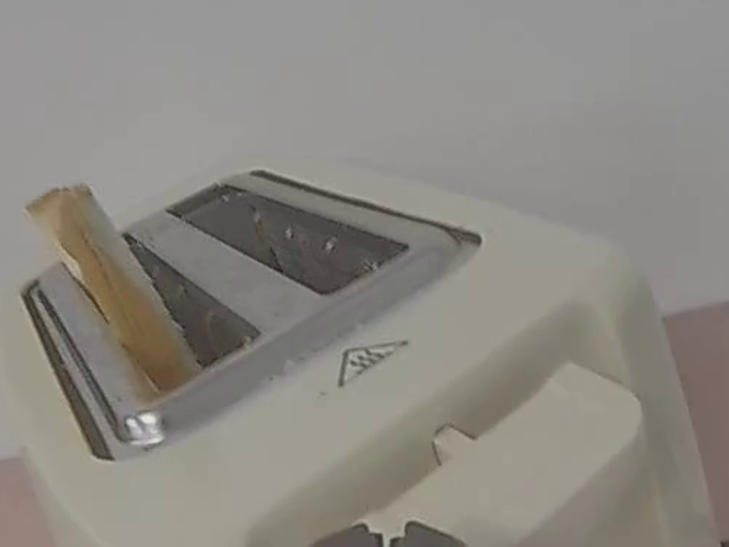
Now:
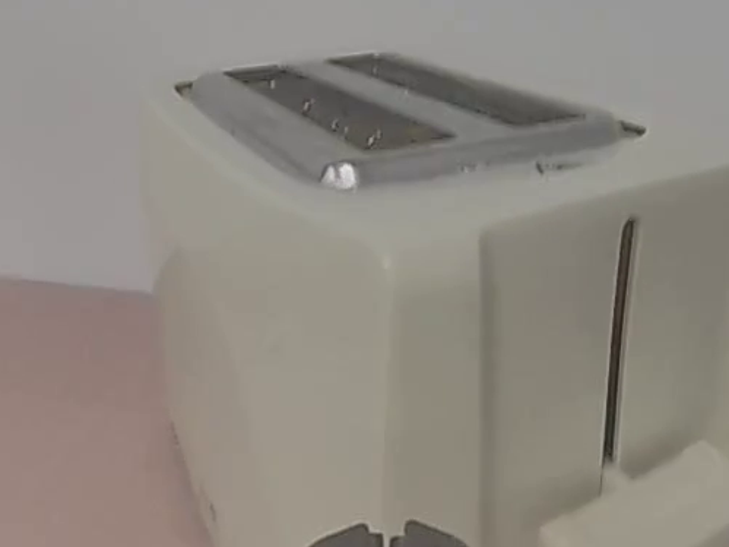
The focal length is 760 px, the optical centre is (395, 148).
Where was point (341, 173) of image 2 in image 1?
[144, 424]
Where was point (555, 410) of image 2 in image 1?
out of view
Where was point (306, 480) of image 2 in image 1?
out of view
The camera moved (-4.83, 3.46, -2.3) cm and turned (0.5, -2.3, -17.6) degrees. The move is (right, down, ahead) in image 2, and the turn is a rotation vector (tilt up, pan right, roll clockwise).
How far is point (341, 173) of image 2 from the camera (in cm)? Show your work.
Match in image 1: (144, 424)
Lens distortion: too large to triangulate
Depth by eye ≈ 17.0 cm
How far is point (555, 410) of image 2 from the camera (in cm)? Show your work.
Match in image 1: out of view, so can't triangulate
Depth by eye ≈ 14.6 cm
